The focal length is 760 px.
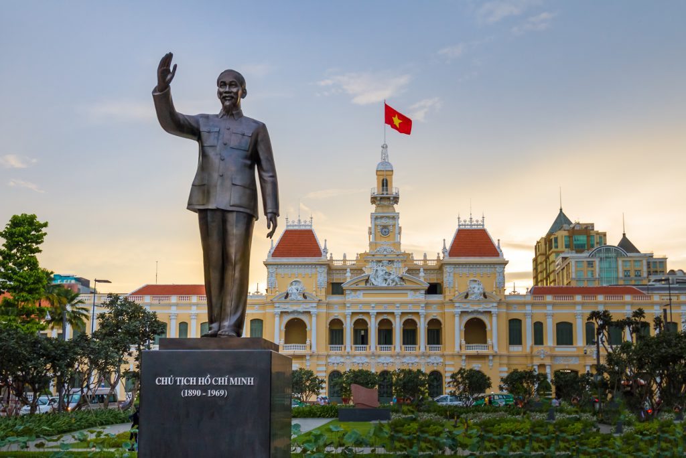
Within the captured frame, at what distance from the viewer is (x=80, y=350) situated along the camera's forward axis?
29062 millimetres

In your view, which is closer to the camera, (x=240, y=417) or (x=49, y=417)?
(x=240, y=417)

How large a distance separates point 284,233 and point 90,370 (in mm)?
30522

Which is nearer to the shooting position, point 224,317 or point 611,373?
point 224,317

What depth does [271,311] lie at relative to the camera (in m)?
56.8

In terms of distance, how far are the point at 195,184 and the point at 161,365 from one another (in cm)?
207

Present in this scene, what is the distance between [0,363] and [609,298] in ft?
147

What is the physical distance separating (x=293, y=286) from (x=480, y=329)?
48.3 feet

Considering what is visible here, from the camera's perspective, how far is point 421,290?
55531 mm

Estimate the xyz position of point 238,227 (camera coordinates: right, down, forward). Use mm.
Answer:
(-1147, -18, 8266)

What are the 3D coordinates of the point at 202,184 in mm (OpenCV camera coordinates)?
(-1548, -491, 8336)

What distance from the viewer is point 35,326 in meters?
33.3

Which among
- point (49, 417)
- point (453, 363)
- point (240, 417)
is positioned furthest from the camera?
point (453, 363)

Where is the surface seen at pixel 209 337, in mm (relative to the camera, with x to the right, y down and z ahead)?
(-1375, 1120, 7773)

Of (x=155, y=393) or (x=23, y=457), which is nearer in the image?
(x=155, y=393)

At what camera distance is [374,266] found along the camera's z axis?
56125 millimetres

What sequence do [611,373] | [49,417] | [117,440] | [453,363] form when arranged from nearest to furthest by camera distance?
[117,440]
[49,417]
[611,373]
[453,363]

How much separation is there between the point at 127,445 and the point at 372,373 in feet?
127

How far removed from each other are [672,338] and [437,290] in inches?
1274

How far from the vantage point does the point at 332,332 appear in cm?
5756

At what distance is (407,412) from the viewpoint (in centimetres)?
1822

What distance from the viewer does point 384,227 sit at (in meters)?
58.0

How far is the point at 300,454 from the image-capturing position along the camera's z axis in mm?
15039
